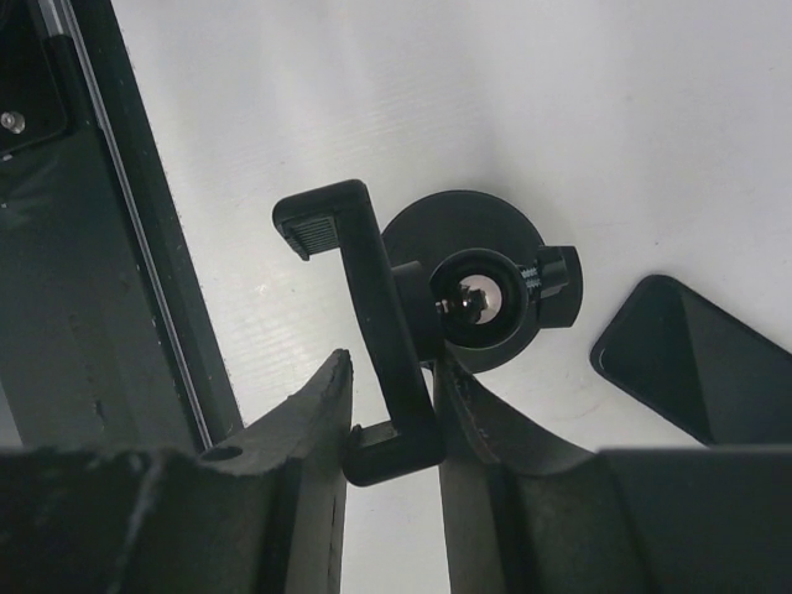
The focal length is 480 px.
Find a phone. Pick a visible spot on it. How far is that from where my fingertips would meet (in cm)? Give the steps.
Where the fingertips would meet: at (392, 360), depth ≈ 14.9 cm
Phone: at (672, 349), depth ≈ 30.0 cm
Forward = object depth − fingertip depth = 30.0 − 14.9 = 15.1 cm
Right of the fingertips ≈ 17.4 cm
Down from the fingertips ≈ 1.1 cm
Straight-line distance = √(forward² + right² + down²) = √(15.1² + 17.4² + 1.1²) = 23.1 cm
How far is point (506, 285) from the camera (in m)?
0.128
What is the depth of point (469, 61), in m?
0.303
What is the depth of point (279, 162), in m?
0.320
